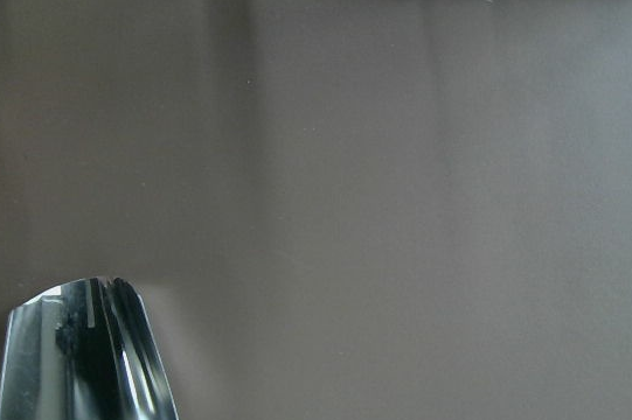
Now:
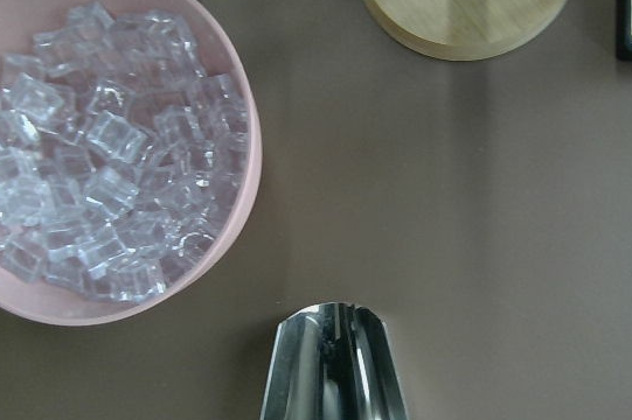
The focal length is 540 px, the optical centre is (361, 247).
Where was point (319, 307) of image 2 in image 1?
[66, 287]
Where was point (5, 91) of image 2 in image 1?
out of view
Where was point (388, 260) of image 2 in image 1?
[151, 221]
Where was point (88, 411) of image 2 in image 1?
out of view
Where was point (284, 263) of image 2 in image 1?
[23, 236]
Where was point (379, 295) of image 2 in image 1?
[144, 264]
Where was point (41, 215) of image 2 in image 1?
out of view
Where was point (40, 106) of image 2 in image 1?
out of view
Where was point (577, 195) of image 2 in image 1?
[360, 129]
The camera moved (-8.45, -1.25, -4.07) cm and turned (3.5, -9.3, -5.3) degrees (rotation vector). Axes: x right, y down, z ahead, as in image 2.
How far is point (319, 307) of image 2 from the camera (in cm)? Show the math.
Same point in image 1: (66, 287)
Lens distortion: small
With the camera's turn undone = (66, 287) rotated by (-3.5, 9.3, 5.3) degrees = (167, 295)
Disparity in x = 167 − 319 = -152 px
Pixels from centre = 167 − 361 = -194 px
Depth = (focal length × move right − pixels from centre × move ahead) / disparity = (540 × (-8.45) − (-194) × (-4.07)) / (-152) = (-4563 − 789.58) / (-152) = -5352.58 / (-152) = 35.2 cm
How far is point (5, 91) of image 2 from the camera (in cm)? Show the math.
Same point in image 1: out of view, so can't triangulate
Estimated depth ≈ 32.7 cm
